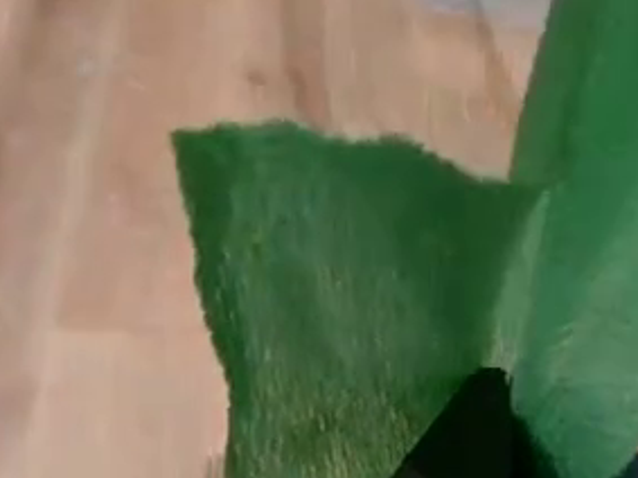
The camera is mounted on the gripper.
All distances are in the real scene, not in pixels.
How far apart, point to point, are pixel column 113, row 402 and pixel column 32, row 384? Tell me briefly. Around 0.022 metres, point to point.
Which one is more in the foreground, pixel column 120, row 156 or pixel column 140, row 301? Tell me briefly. Closer: pixel column 140, row 301
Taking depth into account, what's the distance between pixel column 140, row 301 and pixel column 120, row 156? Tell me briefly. Roughly 0.067 metres.
